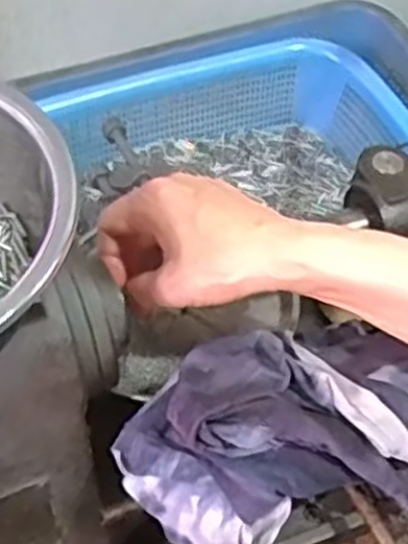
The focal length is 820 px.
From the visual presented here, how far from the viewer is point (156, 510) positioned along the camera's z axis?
1.305 feet

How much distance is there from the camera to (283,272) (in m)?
0.389

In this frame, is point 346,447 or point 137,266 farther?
point 137,266

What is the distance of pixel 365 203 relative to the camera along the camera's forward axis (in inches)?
18.40

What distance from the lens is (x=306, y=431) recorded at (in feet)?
1.218

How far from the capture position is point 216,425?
0.377m

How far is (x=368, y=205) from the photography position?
465 millimetres

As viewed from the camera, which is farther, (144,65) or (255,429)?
(144,65)

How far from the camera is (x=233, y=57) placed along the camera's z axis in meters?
0.751

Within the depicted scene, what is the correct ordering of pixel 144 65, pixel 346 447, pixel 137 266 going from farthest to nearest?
pixel 144 65, pixel 137 266, pixel 346 447

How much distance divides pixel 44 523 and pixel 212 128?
443 millimetres

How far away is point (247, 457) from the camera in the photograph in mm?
376

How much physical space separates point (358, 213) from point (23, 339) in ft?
0.681

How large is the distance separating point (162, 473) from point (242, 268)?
10.7cm

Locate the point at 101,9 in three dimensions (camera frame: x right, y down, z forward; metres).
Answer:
(-0.097, -0.246, 0.806)

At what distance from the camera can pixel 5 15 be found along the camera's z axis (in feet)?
2.552

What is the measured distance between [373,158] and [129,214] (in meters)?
0.147

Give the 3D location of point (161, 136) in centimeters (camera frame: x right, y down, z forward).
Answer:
(-3.9, -12.1, 75.9)

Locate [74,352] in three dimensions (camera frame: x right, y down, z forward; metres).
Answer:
(-0.061, 0.038, 0.384)

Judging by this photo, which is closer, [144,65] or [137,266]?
[137,266]

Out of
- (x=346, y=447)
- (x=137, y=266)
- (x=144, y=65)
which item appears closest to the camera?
(x=346, y=447)

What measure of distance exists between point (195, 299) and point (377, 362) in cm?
9.6

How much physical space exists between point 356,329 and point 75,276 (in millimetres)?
148
